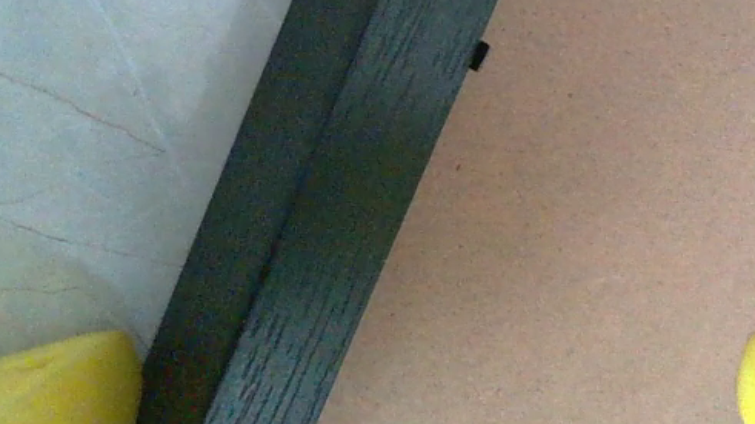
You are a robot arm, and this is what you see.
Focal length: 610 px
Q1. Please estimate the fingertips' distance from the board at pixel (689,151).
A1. 10.3 centimeters.

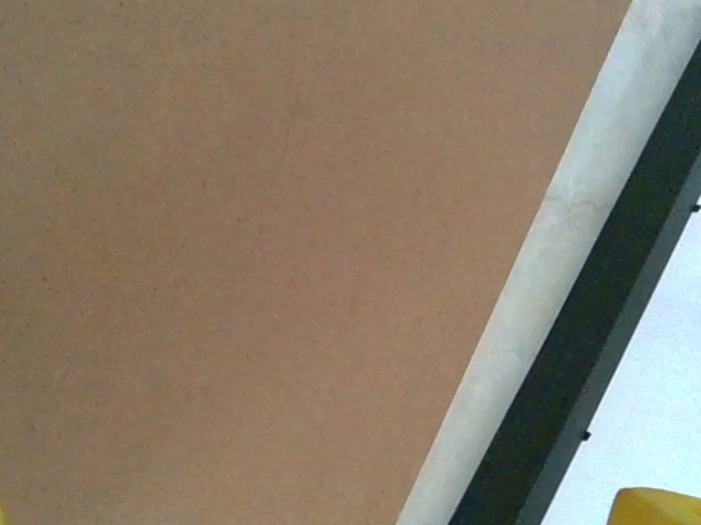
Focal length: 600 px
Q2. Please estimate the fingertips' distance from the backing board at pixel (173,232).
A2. 8.7 centimeters.

